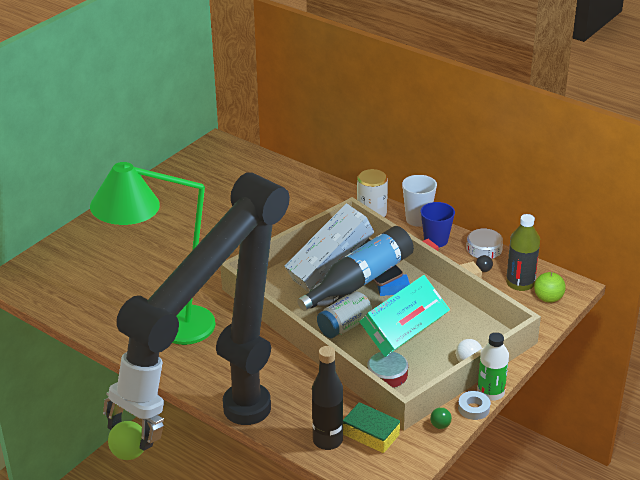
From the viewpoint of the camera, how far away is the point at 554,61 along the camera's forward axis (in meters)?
3.829

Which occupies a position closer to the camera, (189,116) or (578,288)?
(578,288)

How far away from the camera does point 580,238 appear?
3069 millimetres

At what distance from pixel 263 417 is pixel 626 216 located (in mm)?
1059

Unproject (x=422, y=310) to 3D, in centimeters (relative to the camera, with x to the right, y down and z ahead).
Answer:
(21.4, 14.7, 257.0)

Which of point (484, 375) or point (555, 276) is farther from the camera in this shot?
point (555, 276)

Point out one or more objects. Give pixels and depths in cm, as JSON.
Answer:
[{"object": "bottle", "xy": [327, 403], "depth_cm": 233.5}]

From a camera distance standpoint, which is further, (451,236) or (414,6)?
(414,6)

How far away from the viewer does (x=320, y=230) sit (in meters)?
2.807

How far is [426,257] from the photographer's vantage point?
2824mm

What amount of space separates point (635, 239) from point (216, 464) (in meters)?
1.305

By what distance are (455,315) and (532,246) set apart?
230mm

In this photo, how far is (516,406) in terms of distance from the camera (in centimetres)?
351.1

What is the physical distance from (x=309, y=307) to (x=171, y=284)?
563 millimetres

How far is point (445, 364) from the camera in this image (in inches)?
102.42

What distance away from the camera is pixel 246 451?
136.37 inches

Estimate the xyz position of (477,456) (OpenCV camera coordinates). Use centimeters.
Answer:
(44.0, 60.5, 344.0)

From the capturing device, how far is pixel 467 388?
254.3cm
